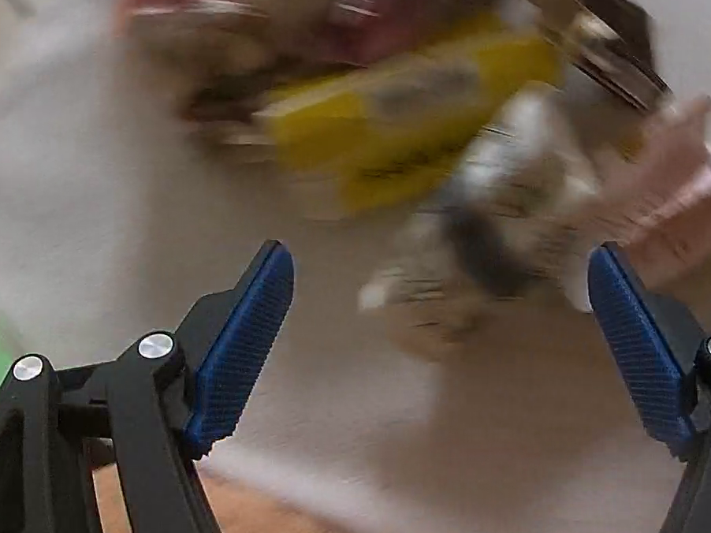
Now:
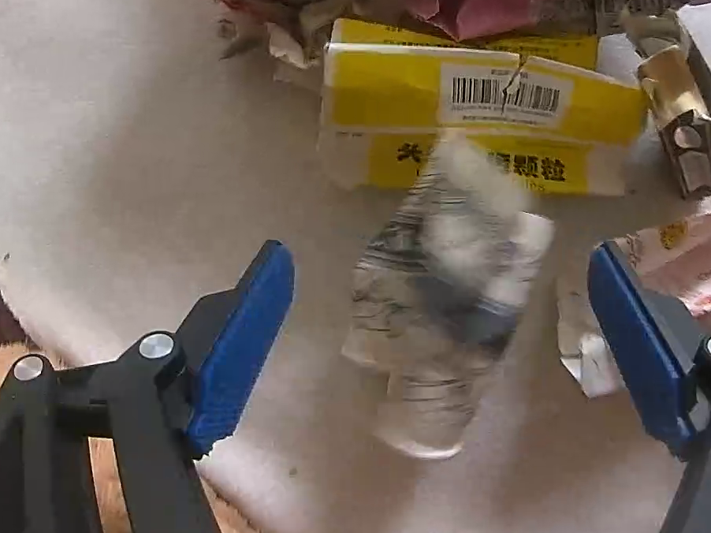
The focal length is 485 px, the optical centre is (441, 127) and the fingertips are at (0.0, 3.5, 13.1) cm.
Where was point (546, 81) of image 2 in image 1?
[455, 66]
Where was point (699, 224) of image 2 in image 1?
[657, 134]
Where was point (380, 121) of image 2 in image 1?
[329, 157]
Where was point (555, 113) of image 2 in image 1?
[473, 88]
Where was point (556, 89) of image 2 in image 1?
[466, 69]
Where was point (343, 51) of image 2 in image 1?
[279, 115]
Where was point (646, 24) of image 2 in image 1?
out of view
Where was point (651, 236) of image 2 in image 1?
[608, 156]
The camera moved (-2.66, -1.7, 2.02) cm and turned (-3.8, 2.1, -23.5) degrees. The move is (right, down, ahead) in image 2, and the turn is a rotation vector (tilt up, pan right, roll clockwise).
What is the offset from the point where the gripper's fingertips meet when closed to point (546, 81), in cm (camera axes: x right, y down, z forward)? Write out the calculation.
Same point in image 1: (455, 66)
Lens distortion: small
Corrected for the turn = (455, 66) rotated by (3.8, -2.1, 23.5) degrees = (468, 41)
Parallax in x = 468 - 546 = -78 px
Pixels from centre = 468 - 441 = 27 px
Depth = (focal length * move right - pixels from centre * move ahead) / parallax = (485 * (-2.66) - 27 * 2.02) / (-78) = (-1290.1 - 54.54) / (-78) = -1344.64 / (-78) = 17.2 cm
Right of the camera = (x - centre x) * depth / focal length = (546 - 441) * 17.2 / 485 = 3.7 cm
Down from the camera = (y - centre y) * depth / focal length = (81 - 127) * 17.2 / 485 = -1.6 cm
From the fingertips = (right, down, depth) - fingertips = (3.7, -1.6, 17.2) - (0.0, 3.5, 13.1) = (3.7, -5.1, 4.1) cm
Between the fingers? no
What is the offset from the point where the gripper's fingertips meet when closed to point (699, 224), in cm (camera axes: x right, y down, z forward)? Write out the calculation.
Same point in image 1: (657, 134)
Lens distortion: too large to triangulate
Depth ≈ 17.0 cm
Right of the camera ≈ 10.3 cm
Down from the camera ≈ 3.8 cm
From the fingertips = (right, down, depth) - fingertips = (10.3, 3.8, 17.0) - (0.0, 3.5, 13.1) = (10.3, 0.3, 3.9) cm
Between the fingers? no
